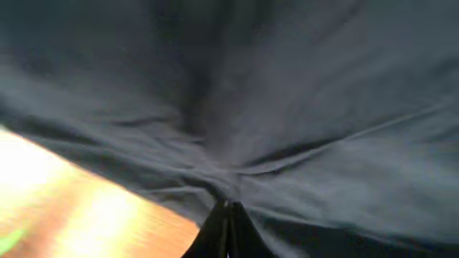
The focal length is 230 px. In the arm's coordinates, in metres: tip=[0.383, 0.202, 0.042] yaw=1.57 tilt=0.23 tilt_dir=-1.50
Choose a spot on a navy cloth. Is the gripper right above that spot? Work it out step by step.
Navy cloth: at (287, 107)
Spot straight below the gripper: (248, 147)
Offset right in the image ≈ 0.020 m
Offset up in the image ≈ 0.028 m
Image right, in the arm's axes = (cos(yaw), sin(yaw)) = (cos(1.57), sin(1.57)) = (0.001, 1.000)
Image up, in the arm's axes = (-sin(yaw), cos(yaw)) = (-1.000, 0.001)
Move = offset right * image right + offset up * image up = 0.020 * (0.001, 1.000) + 0.028 * (-1.000, 0.001) = (-0.028, 0.020) m
New position = tip + move = (0.383, 0.202) + (-0.028, 0.020) = (0.355, 0.222) m
Distance to move = sqrt((-0.028)^2 + 0.020^2) = 0.034 m
Lined up (within 0.02 m)? 0.034 >= 0.02, so no
